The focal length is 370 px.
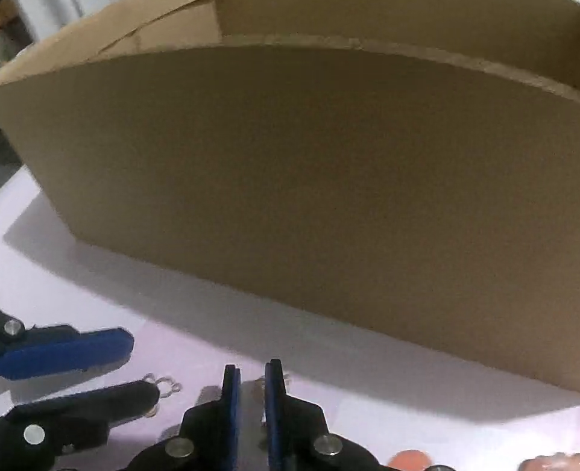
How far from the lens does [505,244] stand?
0.080 m

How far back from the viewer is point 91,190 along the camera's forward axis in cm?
14.3

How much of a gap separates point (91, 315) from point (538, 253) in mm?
190

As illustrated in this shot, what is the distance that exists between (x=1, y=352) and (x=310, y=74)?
0.436ft

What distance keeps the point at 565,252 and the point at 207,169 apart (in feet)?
0.322

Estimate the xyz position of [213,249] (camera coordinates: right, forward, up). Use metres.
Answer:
(-0.029, 0.142, -0.005)

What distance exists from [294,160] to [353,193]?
0.64 inches

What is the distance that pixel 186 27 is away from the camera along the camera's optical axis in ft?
0.825

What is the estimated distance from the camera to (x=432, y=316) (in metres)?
0.118

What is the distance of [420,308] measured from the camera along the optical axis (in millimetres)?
117

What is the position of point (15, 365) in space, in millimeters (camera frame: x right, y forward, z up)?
(-100, 103, -45)

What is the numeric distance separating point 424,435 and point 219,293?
0.107 m

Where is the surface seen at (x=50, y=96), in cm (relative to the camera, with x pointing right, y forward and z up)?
(-7.9, 10.1, 5.1)

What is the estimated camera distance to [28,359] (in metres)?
0.106

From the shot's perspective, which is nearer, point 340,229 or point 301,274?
point 340,229

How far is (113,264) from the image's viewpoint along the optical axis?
0.188 m

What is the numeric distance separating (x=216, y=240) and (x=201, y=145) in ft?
0.152

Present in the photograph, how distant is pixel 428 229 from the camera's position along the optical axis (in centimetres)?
8.8

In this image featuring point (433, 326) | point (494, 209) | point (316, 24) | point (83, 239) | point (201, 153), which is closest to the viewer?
point (494, 209)

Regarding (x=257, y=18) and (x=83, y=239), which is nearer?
(x=83, y=239)

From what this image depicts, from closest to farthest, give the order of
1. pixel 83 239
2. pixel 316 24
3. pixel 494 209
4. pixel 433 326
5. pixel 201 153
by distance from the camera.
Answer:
pixel 494 209 → pixel 201 153 → pixel 433 326 → pixel 83 239 → pixel 316 24

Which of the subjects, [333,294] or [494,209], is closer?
[494,209]

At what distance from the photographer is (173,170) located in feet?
0.362
